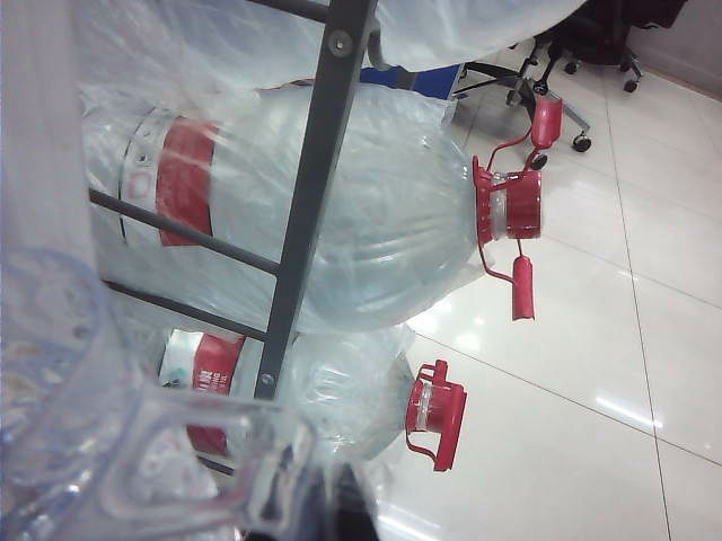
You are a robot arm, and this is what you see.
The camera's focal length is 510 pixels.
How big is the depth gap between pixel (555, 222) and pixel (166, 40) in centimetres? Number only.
129.4
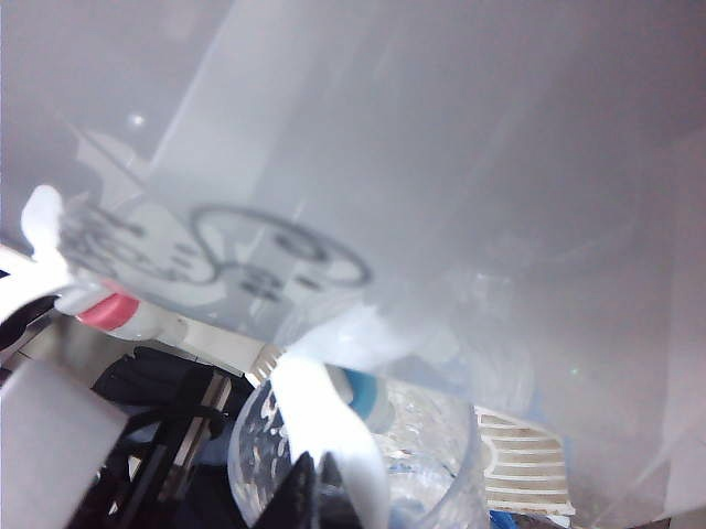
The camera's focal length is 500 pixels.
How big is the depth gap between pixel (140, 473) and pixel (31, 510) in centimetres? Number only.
8.4
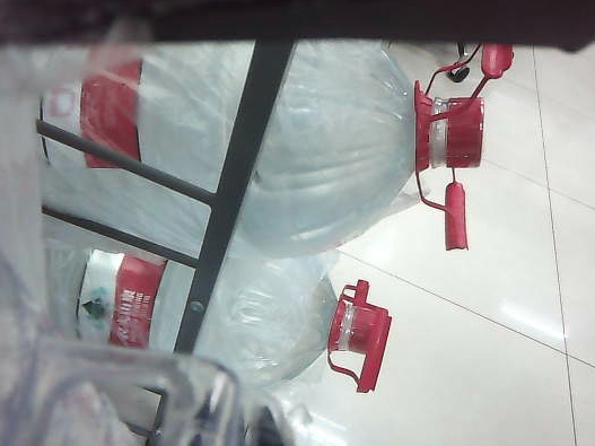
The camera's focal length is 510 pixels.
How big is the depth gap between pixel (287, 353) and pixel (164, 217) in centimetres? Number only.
18.6
